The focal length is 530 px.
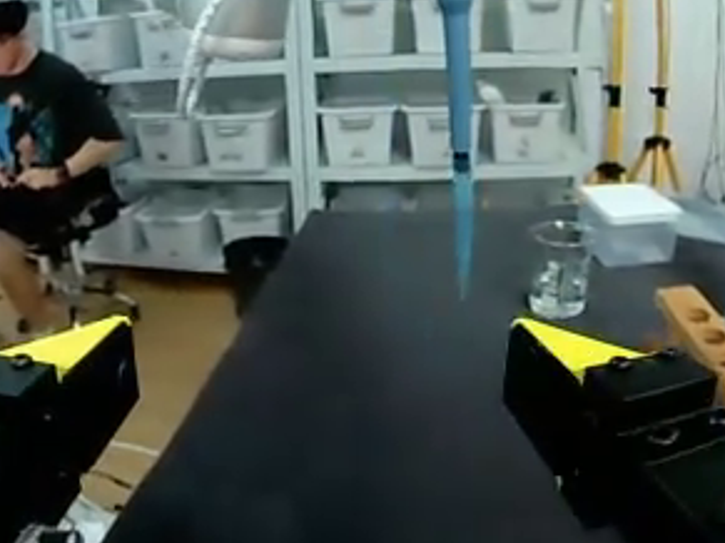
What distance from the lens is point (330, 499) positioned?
31.7 cm

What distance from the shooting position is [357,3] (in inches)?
66.57

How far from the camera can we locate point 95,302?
2057 millimetres

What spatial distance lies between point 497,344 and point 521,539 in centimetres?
22.1

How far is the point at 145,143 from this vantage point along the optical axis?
78.76 inches

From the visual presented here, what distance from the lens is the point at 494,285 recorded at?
22.95 inches

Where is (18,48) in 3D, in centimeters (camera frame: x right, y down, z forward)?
(-118.3, -69.9, 139.8)

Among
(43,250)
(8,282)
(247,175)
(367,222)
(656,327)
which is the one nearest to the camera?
(656,327)

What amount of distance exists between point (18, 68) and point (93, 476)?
4.462 feet

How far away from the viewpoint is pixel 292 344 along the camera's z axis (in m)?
0.489

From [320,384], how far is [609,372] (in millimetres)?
367

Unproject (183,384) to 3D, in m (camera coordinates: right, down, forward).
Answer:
(-0.563, 0.388, 1.616)

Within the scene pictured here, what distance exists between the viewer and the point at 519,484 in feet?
1.039

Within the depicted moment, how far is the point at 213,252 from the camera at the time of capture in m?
2.167

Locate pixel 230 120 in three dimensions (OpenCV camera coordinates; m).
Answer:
(-0.497, -0.557, 1.873)

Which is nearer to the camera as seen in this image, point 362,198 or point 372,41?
point 372,41

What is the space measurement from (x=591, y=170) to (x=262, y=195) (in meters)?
1.377

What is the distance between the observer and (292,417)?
393 millimetres

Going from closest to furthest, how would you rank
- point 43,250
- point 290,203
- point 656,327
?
point 656,327, point 43,250, point 290,203

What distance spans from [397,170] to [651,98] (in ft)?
4.355

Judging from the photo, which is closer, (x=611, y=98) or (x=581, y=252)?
(x=581, y=252)

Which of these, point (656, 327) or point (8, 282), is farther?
point (8, 282)

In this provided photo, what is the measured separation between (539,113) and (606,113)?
0.264 metres
